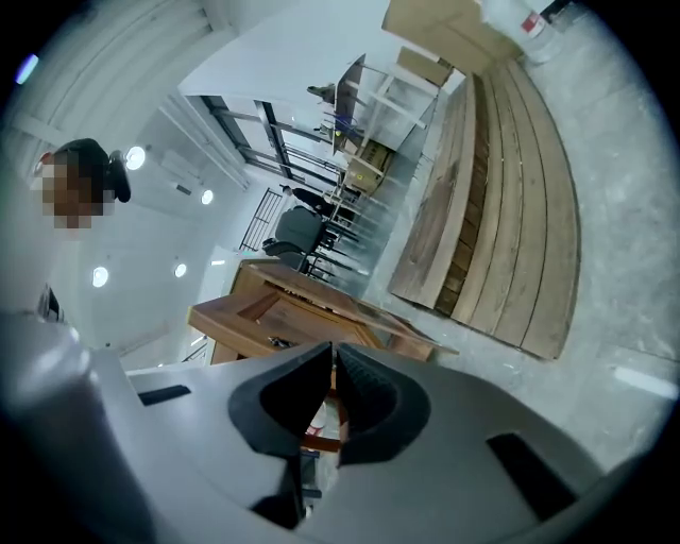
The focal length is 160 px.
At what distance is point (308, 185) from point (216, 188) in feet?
11.498

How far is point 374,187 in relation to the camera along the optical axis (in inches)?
78.66

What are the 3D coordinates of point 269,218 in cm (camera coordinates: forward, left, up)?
(586.1, 268.2, 189.4)

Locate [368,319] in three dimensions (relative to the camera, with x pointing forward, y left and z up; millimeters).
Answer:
(411, -80, -140)

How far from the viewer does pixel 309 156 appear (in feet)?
11.334

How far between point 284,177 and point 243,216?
230.9cm

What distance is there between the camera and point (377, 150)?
183.5cm

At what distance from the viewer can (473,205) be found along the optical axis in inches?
18.36

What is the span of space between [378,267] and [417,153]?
844mm

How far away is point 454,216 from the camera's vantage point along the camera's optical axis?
0.501 metres

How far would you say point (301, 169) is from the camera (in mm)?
4167

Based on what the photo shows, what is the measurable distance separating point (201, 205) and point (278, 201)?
289.9 cm

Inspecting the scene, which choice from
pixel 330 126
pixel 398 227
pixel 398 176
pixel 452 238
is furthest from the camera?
pixel 330 126

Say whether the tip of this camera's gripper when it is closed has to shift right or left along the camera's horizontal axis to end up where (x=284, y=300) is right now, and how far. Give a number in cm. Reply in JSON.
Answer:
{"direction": "left", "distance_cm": 12.7}

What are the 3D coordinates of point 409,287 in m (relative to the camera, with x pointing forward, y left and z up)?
(0.612, -0.288, -0.083)

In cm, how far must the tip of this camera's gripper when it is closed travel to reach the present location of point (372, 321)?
32.9

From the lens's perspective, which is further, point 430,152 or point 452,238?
point 430,152

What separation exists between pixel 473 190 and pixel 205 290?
7911mm

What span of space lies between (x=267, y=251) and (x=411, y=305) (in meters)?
0.892

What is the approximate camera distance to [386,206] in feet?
3.727

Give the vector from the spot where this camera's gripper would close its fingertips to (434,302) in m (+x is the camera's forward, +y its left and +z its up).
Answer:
(0.347, -0.308, -0.058)

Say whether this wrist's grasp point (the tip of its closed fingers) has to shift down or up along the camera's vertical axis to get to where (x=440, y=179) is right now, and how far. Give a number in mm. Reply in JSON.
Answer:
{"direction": "up", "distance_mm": 501}

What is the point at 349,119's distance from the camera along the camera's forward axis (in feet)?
4.000

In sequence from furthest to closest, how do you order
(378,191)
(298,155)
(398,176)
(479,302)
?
(298,155), (378,191), (398,176), (479,302)

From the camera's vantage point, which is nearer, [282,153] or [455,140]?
[455,140]

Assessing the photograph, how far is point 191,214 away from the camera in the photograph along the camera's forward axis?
4.223 meters
